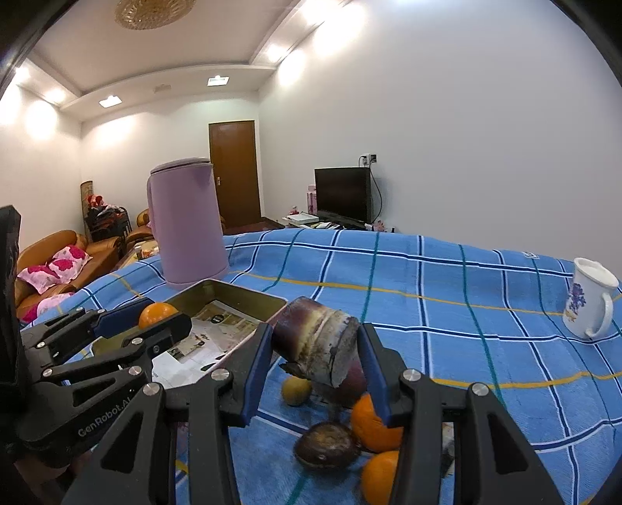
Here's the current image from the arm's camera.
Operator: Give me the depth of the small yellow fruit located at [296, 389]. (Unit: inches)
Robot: 7.0 inches
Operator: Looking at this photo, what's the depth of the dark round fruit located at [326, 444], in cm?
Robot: 12.2 centimeters
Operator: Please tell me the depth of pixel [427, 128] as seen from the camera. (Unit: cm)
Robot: 124.9 centimeters
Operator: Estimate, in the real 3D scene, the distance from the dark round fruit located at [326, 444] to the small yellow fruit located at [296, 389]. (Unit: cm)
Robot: 6.1 centimeters
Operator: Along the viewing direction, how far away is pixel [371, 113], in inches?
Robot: 63.7 inches
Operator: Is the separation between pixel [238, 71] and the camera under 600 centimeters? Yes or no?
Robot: Yes
